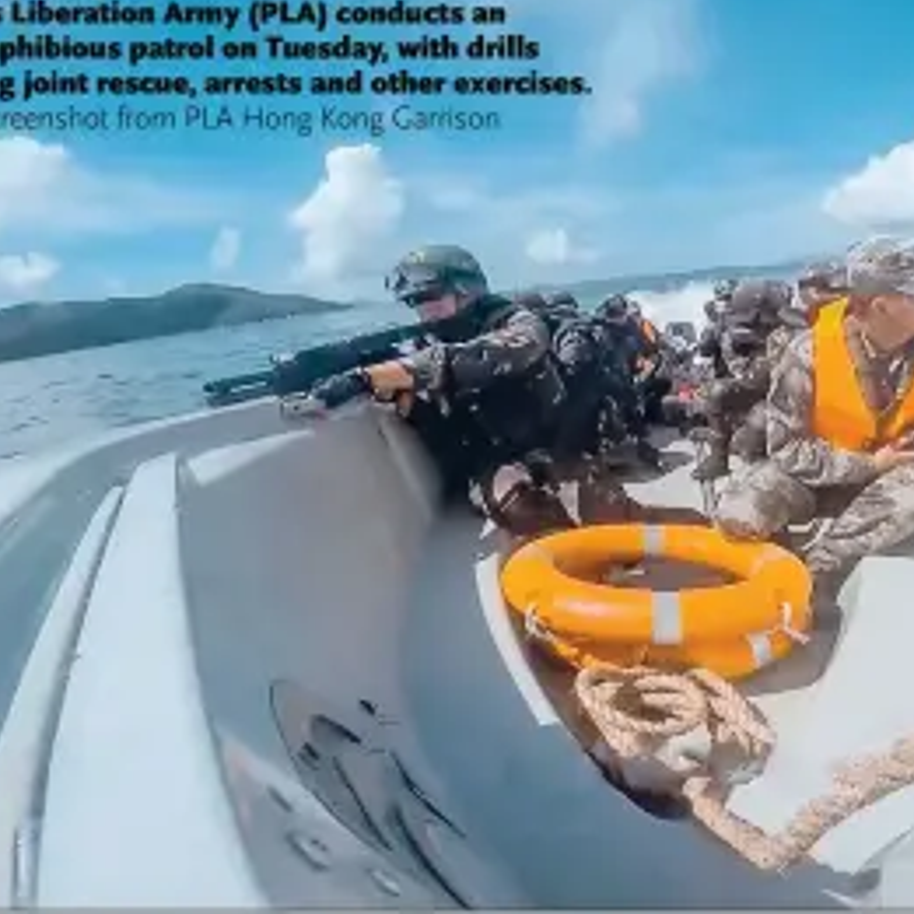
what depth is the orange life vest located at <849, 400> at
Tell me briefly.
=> The camera is 3.54 m from the orange life vest located at <849, 400>.
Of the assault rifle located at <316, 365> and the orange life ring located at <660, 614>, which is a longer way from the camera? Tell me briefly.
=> The more distant is the assault rifle.
